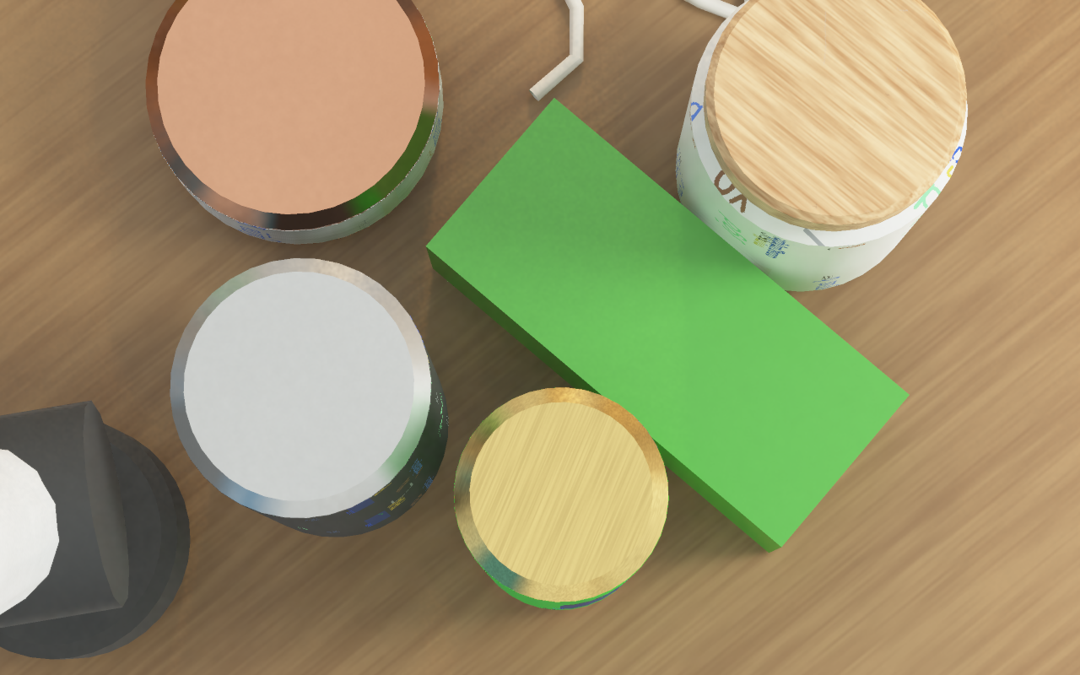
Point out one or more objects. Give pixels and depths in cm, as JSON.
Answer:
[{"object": "can", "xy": [295, 110], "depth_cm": 77.3}]

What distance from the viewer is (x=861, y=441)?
75.2 centimetres

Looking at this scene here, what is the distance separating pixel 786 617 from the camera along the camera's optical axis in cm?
79.1

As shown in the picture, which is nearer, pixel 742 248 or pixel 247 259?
pixel 742 248

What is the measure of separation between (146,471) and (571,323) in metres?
0.13

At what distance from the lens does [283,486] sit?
2.211ft

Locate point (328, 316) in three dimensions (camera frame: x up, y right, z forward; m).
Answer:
(0.005, -0.053, 0.679)

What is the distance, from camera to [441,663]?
2.591ft

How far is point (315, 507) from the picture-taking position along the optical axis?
675 millimetres

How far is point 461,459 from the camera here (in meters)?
0.67

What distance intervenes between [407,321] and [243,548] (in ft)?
0.46

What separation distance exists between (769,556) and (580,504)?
0.479 feet

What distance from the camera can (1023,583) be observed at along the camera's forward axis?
2.597 feet

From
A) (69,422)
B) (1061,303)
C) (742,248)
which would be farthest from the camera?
(1061,303)

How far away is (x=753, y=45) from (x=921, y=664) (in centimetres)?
20.4

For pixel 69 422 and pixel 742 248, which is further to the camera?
pixel 742 248

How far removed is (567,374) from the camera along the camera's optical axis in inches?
30.56

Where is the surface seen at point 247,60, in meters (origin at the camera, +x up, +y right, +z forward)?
(0.080, -0.084, 0.775)
